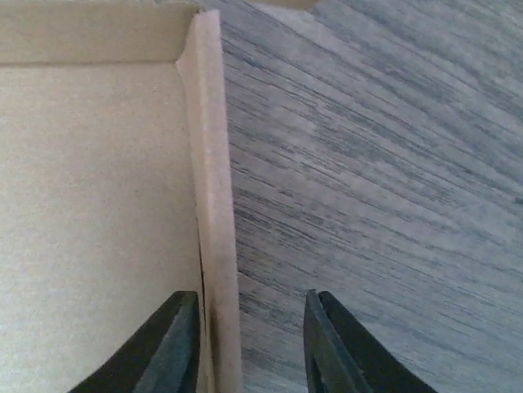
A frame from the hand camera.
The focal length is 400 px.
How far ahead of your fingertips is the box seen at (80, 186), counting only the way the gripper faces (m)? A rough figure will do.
0.02
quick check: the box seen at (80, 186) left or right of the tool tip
left
